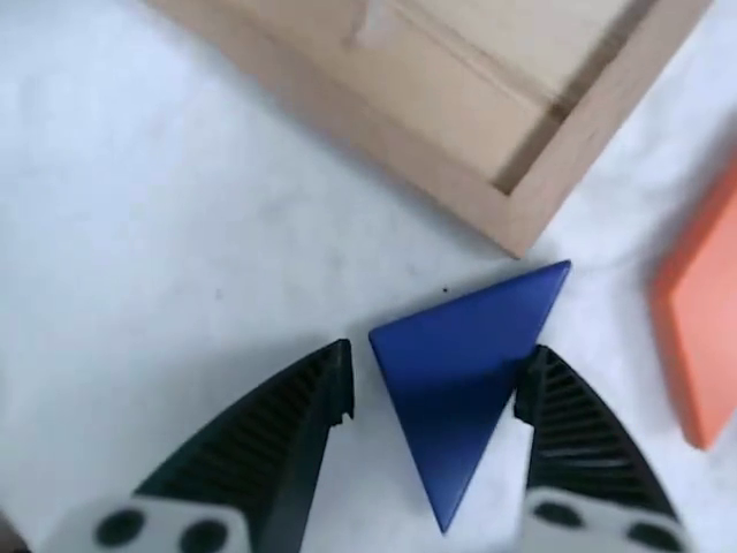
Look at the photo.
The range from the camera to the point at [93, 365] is 14 cm.
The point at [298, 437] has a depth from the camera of 10 cm.
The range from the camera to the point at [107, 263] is 14 cm.
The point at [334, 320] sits 14 cm from the camera.
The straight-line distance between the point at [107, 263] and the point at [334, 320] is 6 cm.
